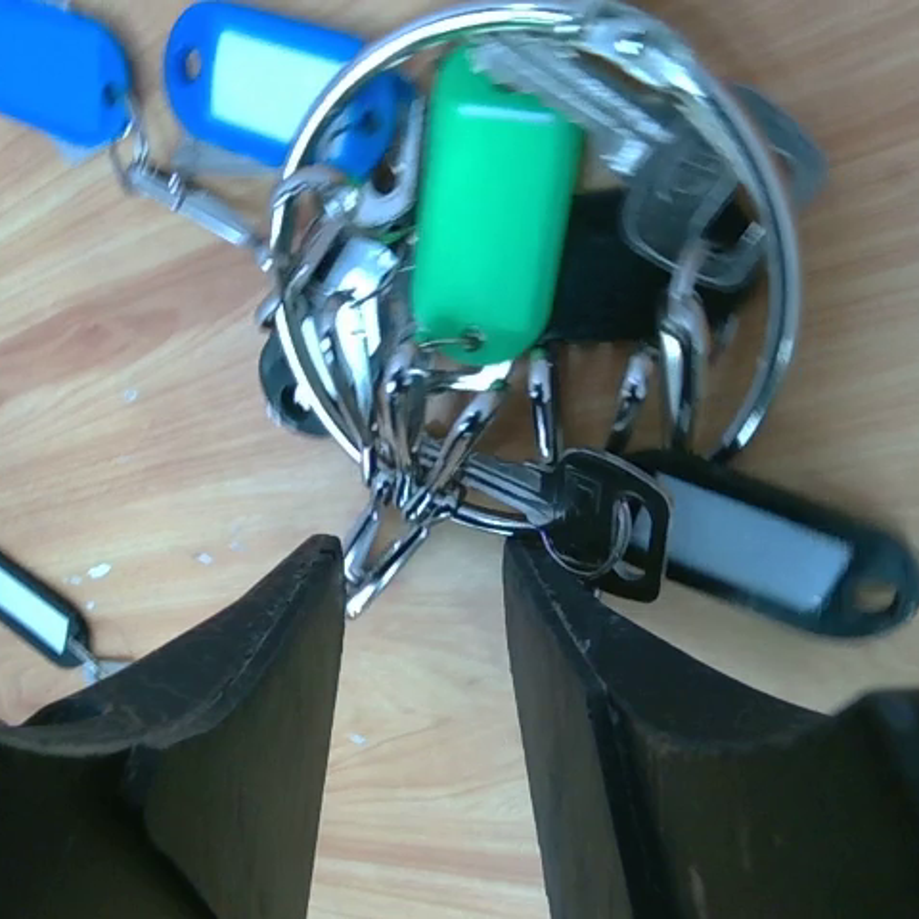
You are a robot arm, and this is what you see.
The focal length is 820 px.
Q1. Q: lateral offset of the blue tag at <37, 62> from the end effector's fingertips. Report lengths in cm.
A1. Left: 7 centimeters

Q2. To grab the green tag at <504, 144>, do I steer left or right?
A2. Right

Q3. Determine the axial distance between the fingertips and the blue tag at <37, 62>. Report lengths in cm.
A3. Approx. 7 centimeters

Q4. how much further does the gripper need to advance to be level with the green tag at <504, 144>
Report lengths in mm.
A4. Approx. 24 millimeters

